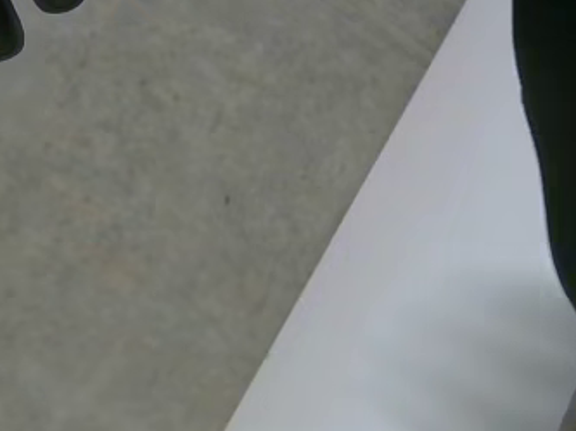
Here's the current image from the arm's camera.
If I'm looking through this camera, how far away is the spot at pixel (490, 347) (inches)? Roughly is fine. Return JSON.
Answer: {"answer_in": 13}
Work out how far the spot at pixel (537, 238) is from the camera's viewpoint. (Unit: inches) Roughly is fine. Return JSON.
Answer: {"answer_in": 13}
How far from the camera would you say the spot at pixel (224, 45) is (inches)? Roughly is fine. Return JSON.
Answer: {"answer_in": 23}
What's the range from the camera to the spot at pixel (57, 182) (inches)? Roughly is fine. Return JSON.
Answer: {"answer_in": 22}
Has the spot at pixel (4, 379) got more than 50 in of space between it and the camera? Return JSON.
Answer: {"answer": false}
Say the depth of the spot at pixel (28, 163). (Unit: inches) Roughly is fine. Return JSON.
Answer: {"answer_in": 22}
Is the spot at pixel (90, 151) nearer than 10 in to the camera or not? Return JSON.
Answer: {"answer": false}
